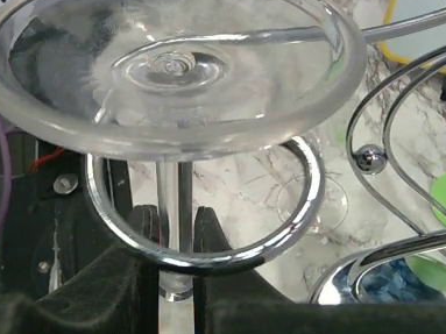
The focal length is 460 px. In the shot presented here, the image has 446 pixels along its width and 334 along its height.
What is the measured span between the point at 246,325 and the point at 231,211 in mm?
437

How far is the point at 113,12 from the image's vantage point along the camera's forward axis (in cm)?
9.3

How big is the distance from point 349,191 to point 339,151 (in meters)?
0.052

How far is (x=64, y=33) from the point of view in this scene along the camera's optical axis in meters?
0.088

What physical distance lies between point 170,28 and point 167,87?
0.69 inches

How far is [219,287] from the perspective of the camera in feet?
0.270

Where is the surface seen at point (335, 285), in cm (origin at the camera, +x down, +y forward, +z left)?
(9.8, 38.4, -9.2)

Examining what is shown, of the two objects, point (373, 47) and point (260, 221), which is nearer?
point (260, 221)

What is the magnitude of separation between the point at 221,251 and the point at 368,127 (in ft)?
1.423

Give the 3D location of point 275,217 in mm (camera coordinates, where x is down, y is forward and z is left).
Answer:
(49, 454, -51)

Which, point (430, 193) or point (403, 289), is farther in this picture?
point (430, 193)

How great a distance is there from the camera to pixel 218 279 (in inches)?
3.41

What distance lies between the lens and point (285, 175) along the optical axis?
1.581 feet

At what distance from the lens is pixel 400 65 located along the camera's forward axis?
0.542 metres

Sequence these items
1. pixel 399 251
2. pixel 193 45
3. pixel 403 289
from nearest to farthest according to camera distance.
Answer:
pixel 193 45
pixel 399 251
pixel 403 289

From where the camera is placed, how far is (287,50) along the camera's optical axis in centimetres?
8.6

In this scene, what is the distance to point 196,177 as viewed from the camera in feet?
1.640
